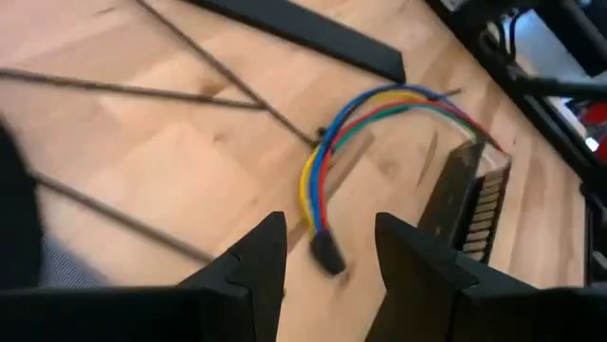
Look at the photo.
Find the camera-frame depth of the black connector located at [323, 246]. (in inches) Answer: 9.7
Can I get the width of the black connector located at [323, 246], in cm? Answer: 1.9
